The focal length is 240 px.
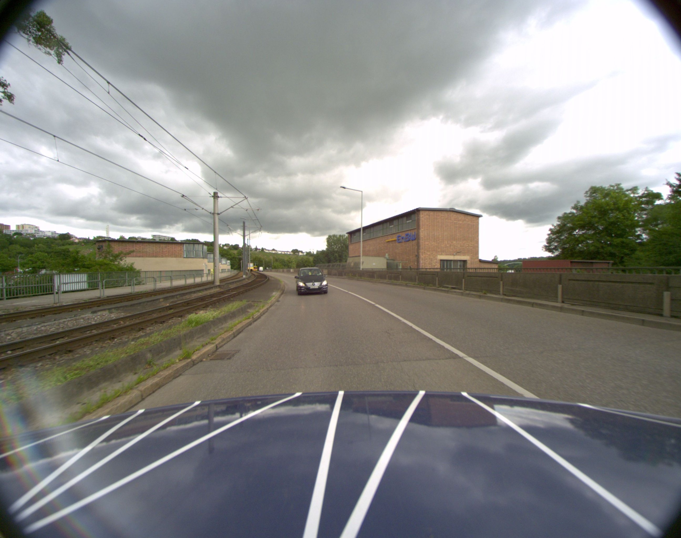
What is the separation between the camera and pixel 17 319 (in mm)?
8141

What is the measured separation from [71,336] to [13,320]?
16.8 ft

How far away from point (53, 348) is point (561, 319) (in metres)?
12.4

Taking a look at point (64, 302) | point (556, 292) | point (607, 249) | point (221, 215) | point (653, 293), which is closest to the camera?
point (653, 293)

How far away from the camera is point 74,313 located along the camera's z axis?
28.2 ft

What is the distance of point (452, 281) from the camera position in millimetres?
12115

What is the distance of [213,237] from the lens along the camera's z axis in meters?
17.4

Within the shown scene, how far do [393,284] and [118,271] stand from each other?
21941mm

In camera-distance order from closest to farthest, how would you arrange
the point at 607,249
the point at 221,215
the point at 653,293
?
the point at 653,293 < the point at 221,215 < the point at 607,249

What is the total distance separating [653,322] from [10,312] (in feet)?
66.3

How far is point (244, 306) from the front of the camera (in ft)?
28.0

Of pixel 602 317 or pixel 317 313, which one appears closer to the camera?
pixel 602 317

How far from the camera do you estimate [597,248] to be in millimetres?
31871

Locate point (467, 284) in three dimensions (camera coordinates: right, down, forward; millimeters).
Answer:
(5850, 579, 11138)

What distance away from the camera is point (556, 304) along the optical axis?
7247 millimetres

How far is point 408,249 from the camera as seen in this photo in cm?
3282

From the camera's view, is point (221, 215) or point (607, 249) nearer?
point (221, 215)

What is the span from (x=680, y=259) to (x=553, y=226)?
37213 mm

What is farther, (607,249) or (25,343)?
(607,249)

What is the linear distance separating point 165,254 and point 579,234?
6051cm

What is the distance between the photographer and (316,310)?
9.58 metres

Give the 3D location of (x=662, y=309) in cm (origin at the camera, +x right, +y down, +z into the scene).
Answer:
(680, 79, 508)

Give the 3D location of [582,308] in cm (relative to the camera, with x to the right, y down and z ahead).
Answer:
(660, 101, 655)
